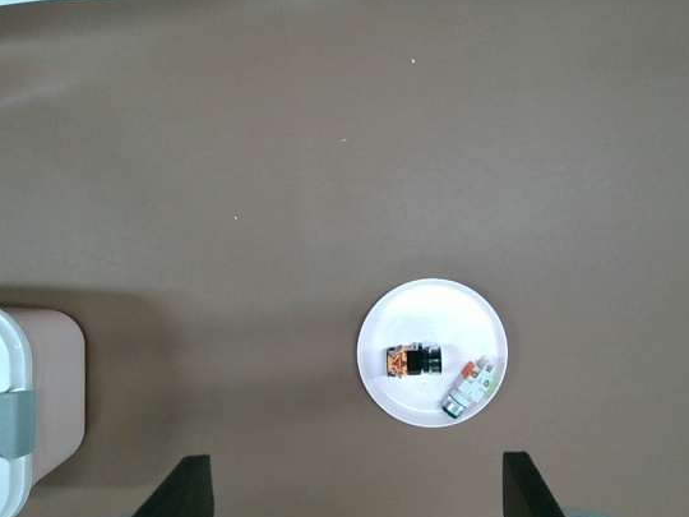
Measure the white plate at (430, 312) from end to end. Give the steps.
Actual span ≈ 18.4 cm
Endpoints: (357, 352), (507, 352)
Apparent span = 507 - 357 = 150 px
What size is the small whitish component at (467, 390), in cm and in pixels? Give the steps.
Actual span ≈ 8.5 cm
Endpoints: (449, 415), (491, 359)
Apparent span = √((491 - 449)² + (415 - 359)²) = 70 px
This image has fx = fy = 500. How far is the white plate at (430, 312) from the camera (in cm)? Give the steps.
Depth = focal length × actual span / apparent span = 500 × 18.4 / 150 = 61.3 cm
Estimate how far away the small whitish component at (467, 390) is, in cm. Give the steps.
Depth = focal length × actual span / apparent span = 500 × 8.5 / 70 = 60.7 cm
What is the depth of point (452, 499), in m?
0.631
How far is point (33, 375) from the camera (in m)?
0.509
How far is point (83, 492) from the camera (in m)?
0.646
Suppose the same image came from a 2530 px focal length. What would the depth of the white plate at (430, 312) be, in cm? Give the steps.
Depth = focal length × actual span / apparent span = 2530 × 18.4 / 150 = 310.3 cm
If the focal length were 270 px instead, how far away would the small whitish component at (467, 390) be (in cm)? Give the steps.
Depth = focal length × actual span / apparent span = 270 × 8.5 / 70 = 32.8 cm
